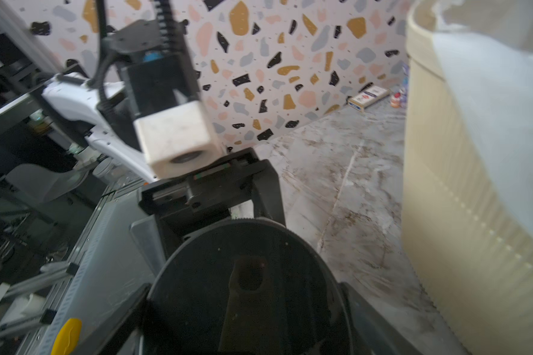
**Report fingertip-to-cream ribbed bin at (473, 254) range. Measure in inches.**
7.4in

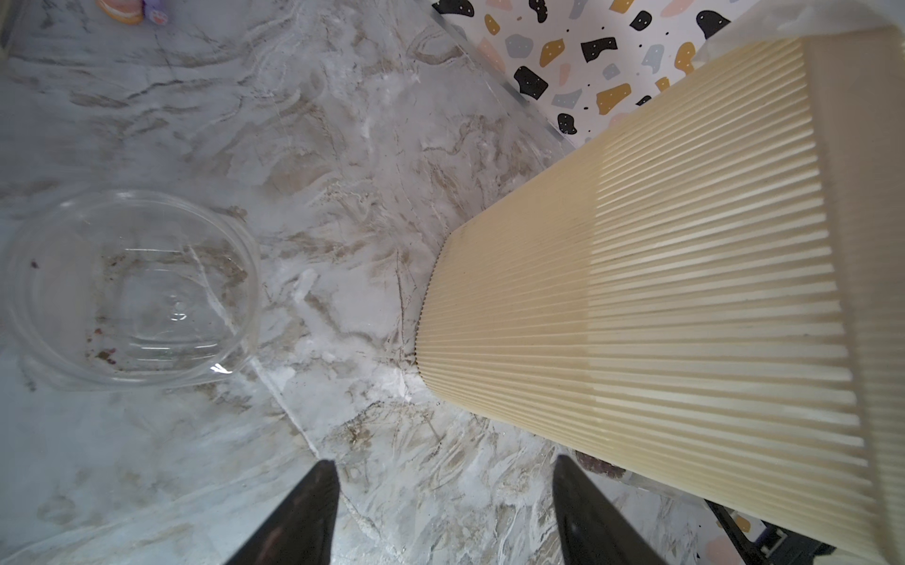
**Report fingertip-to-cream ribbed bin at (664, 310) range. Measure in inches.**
4.3in

